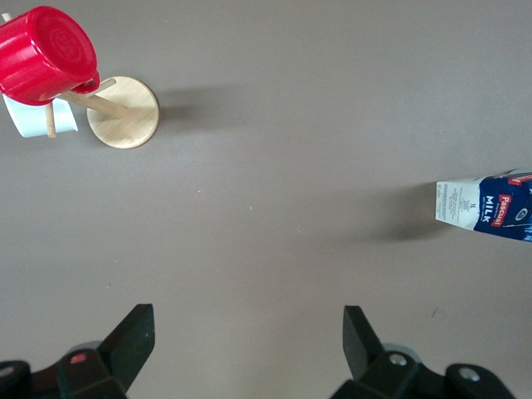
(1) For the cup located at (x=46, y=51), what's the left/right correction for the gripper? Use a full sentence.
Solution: Relative to the jaws, the side-to-side position of the cup located at (x=46, y=51) is 18.3 cm to the left.
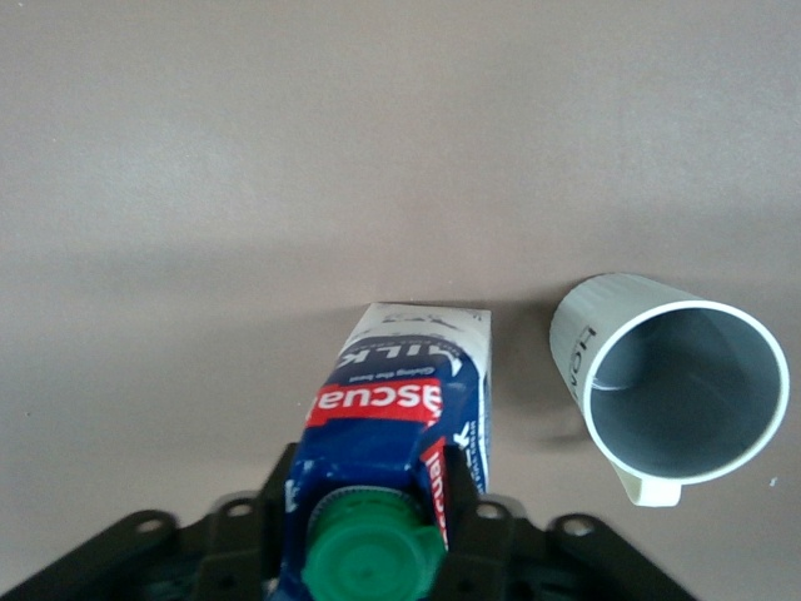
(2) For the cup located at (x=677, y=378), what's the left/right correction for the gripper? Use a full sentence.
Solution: Relative to the jaws, the side-to-side position of the cup located at (x=677, y=378) is 16.2 cm to the right.
